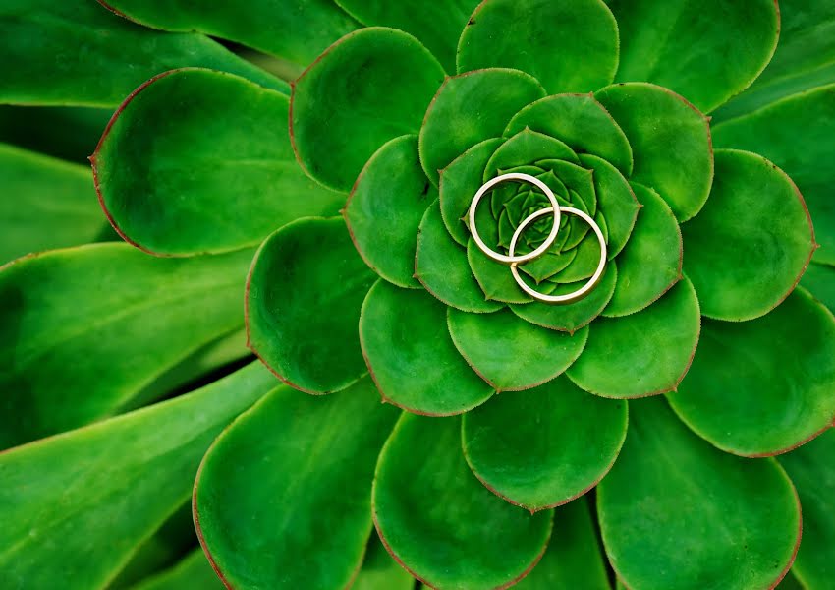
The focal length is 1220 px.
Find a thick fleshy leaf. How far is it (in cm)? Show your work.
Location: (202, 165)
Edges: (92, 155), (344, 197)
Size in the image = √((344 − 92)² + (197 − 155)²) = 255 px
Physical size ≈ 5.8 cm
Distance = focal length × physical size / size in the image = 1220 × 5.8 / 255 = 27.7 cm
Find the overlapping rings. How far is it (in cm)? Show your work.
Location: (543, 245)
Edges: (481, 186), (591, 289)
Size in the image = √((591 − 481)² + (289 − 186)²) = 151 px
Physical size ≈ 3.3 cm
Distance = focal length × physical size / size in the image = 1220 × 3.3 / 151 = 26.7 cm
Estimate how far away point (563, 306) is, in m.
0.271
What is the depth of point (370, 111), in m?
0.273
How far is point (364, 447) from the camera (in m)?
0.286
